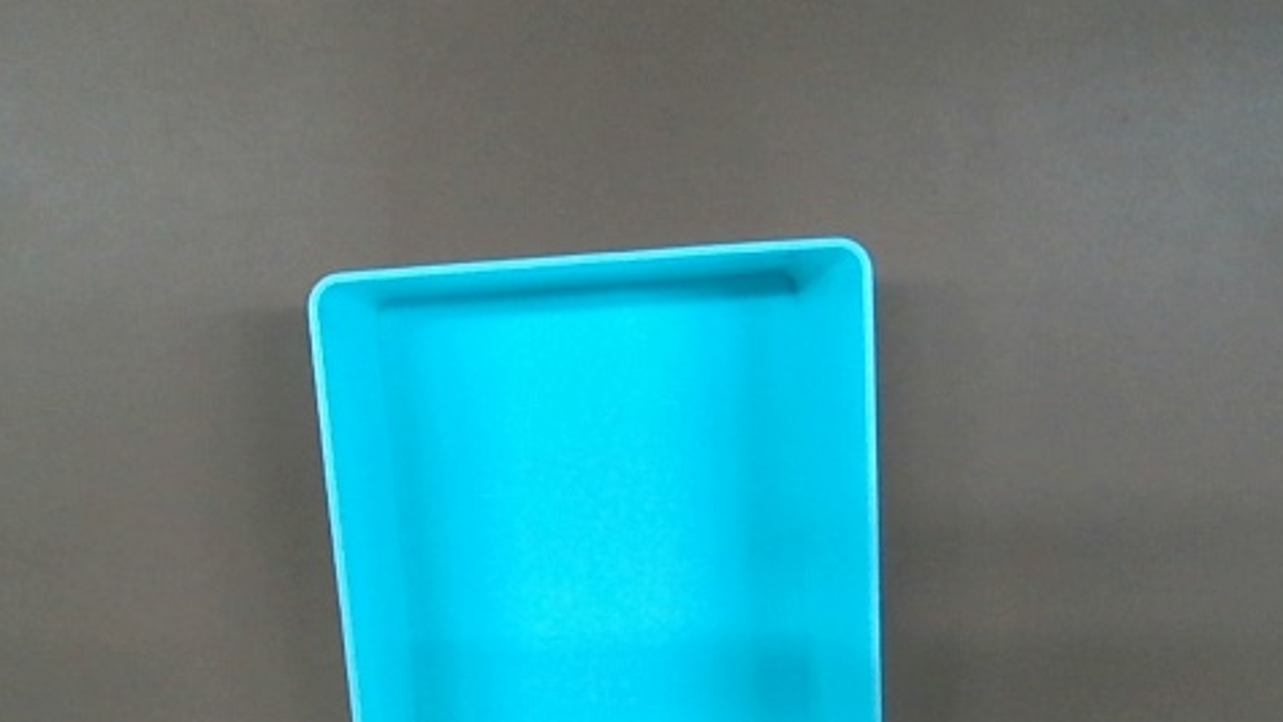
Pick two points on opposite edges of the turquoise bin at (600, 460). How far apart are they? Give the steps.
True size: about 24.2 cm
Edges: (343, 615), (876, 580)
Apparent size = sqrt((876 - 343)^2 + (615 - 580)^2) = 534 px
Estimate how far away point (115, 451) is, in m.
0.561
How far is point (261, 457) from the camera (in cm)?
56.1
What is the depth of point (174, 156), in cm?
53.8
